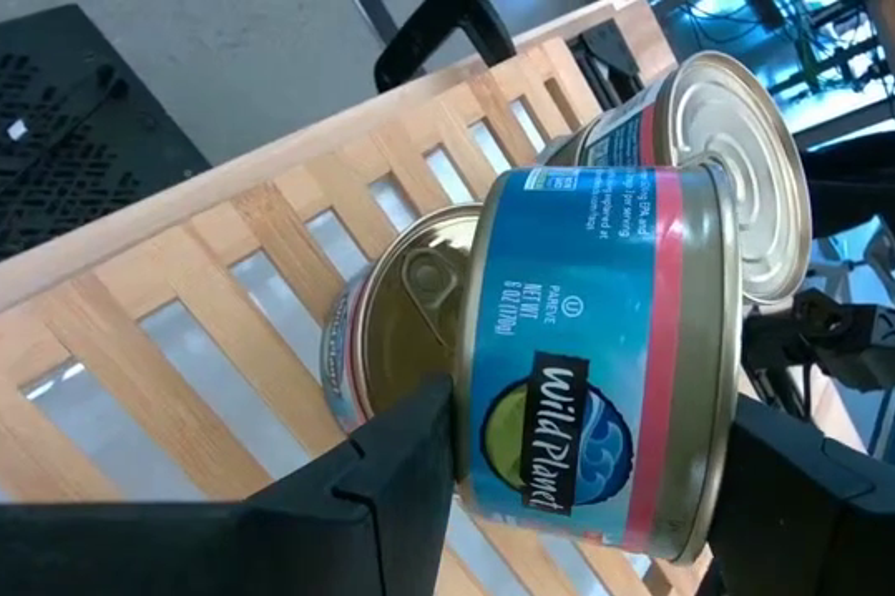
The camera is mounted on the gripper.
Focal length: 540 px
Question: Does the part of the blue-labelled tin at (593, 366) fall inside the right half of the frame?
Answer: Yes.

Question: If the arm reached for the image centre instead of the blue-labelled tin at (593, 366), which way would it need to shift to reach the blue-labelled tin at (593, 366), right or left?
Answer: Right.

